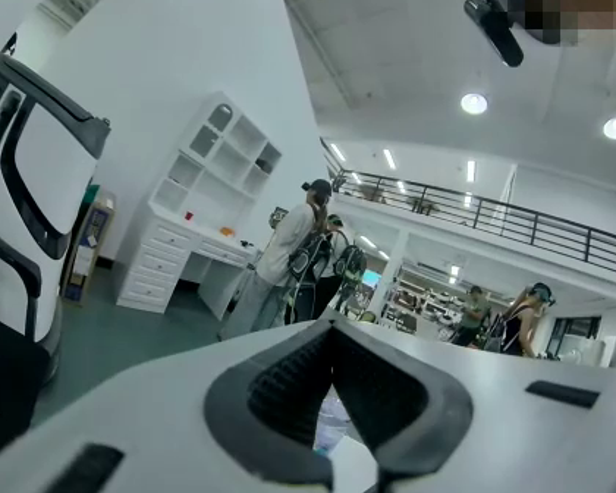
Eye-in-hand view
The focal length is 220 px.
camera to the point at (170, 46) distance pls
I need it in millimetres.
1241

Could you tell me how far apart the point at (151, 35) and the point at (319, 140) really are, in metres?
2.356

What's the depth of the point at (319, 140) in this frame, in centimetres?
293.8

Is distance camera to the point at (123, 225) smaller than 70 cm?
No

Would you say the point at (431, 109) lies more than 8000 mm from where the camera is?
No

